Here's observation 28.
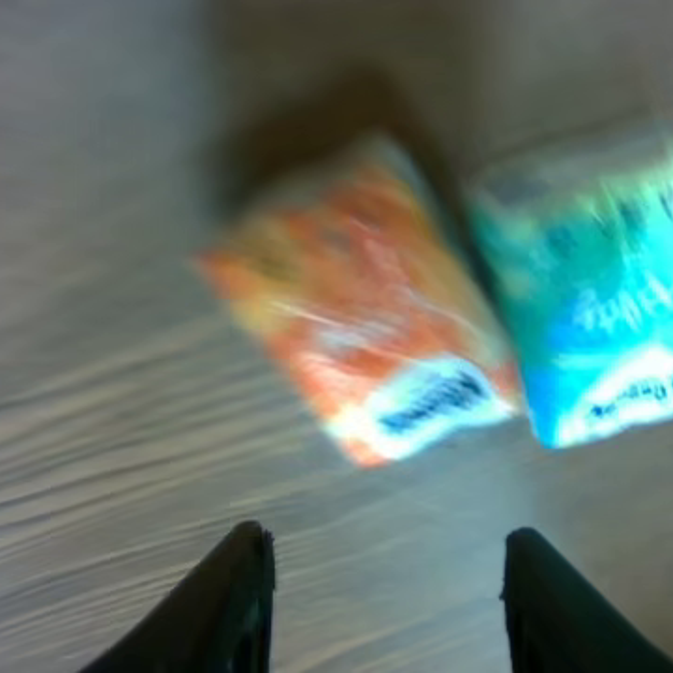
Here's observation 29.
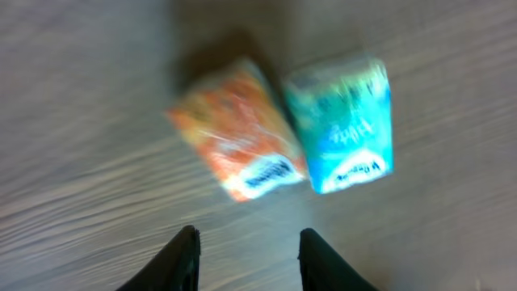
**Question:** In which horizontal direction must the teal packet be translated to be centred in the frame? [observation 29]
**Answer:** left

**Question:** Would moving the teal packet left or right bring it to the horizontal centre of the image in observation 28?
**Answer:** left

